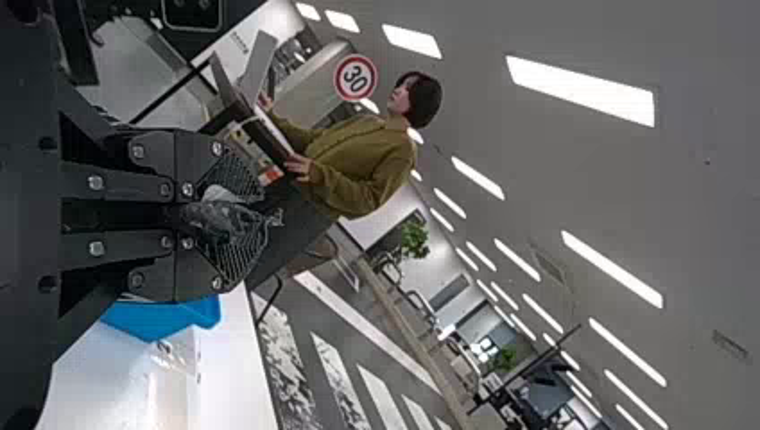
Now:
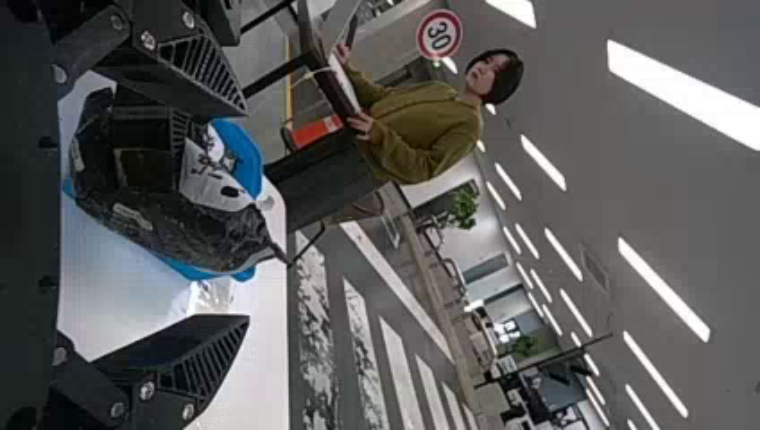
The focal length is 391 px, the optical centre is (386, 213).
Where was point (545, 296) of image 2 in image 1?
[511, 305]
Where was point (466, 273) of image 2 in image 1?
[432, 301]
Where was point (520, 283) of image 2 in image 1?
[485, 299]
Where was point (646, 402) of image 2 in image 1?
[627, 382]
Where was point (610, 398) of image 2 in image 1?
[594, 388]
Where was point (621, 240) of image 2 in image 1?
[564, 233]
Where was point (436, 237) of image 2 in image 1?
[394, 272]
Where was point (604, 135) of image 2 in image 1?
[525, 141]
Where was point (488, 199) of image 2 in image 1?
[435, 225]
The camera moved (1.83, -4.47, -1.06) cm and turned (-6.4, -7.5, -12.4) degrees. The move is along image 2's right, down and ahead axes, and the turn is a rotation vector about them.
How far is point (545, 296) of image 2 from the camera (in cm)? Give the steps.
In image 1: (511, 305)
Lens distortion: small
With the camera's turn undone = (511, 305) rotated by (6.4, 7.5, 12.4) degrees = (547, 294)
Disparity in x = 547 − 545 = 2 px, too small to triangulate
Depth by eye ≈ 839.7 cm
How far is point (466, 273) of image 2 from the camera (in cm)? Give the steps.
In image 1: (432, 301)
Lens distortion: small
With the camera's turn undone = (432, 301) rotated by (6.4, 7.5, 12.4) degrees = (468, 271)
Disparity in x = 468 − 466 = 2 px, too small to triangulate
Depth by eye ≈ 866.9 cm
